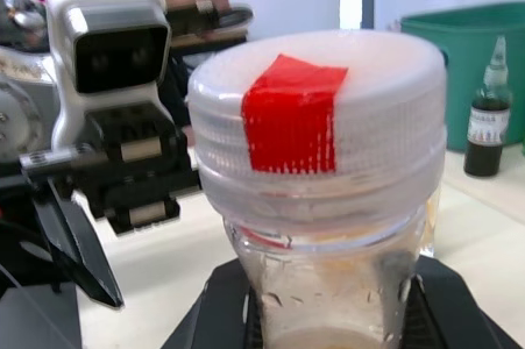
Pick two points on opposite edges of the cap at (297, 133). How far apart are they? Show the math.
Actual size ≈ 3.5 cm
Opposite edges: (196, 147), (443, 115)
Size in the image = √((443 − 196)² + (147 − 115)²) = 249 px
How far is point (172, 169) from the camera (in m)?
0.22
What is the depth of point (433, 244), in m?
0.40
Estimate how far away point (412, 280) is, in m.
0.07
